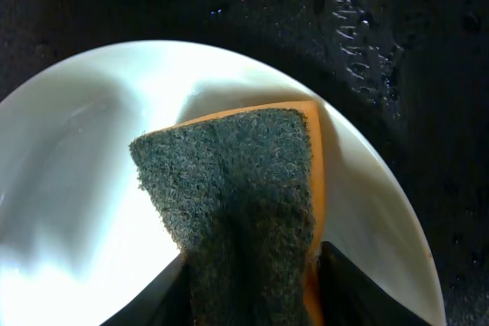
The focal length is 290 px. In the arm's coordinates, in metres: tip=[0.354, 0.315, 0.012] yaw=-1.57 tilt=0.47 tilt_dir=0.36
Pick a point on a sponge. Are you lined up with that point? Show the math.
Sponge: pixel (234, 199)
Spot straight below the gripper: (249, 269)
Error right in the image: about -0.002 m
Error up in the image: about 0.024 m
Image right, in the arm's axes = (cos(yaw), sin(yaw)) = (cos(-1.57), sin(-1.57)) = (0.001, -1.000)
Image up, in the arm's axes = (-sin(yaw), cos(yaw)) = (1.000, 0.001)
Move = error right * image right + error up * image up = -0.002 * (0.001, -1.000) + 0.024 * (1.000, 0.001) = (0.024, 0.002) m
New position = tip + move = (0.354, 0.315) + (0.024, 0.002) = (0.378, 0.317) m
Length of the move = sqrt(0.024^2 + 0.002^2) = 0.024 m
Lined up (within 0.02 m)? 0.024 >= 0.02, so no
